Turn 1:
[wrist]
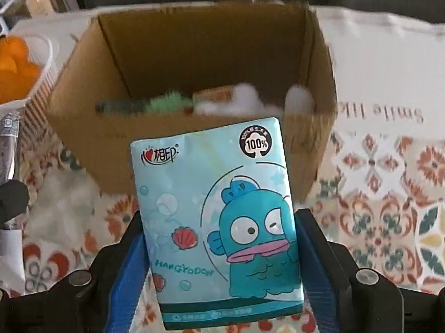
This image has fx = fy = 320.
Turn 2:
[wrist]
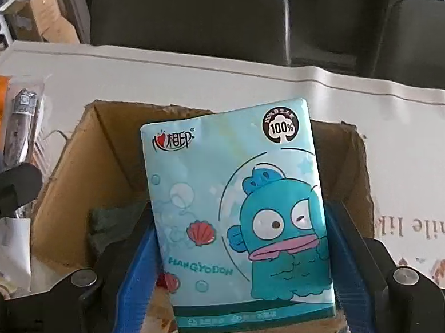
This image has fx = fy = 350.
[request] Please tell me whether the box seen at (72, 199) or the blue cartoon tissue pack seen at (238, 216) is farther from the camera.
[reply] the box
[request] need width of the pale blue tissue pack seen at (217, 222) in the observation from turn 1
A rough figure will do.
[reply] 5cm
